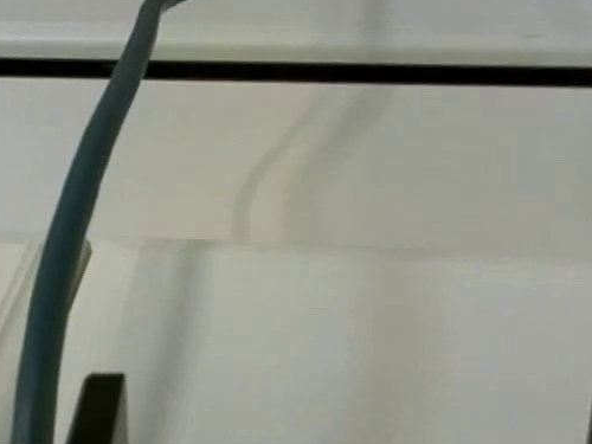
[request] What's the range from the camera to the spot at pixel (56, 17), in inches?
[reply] 23 inches.
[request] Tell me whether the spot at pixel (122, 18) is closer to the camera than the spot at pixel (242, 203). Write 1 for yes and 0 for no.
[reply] 0
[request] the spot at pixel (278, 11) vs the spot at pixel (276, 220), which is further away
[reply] The spot at pixel (278, 11).
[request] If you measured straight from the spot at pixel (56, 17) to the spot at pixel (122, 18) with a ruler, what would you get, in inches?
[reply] 2 inches.
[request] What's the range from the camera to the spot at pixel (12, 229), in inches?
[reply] 17 inches.
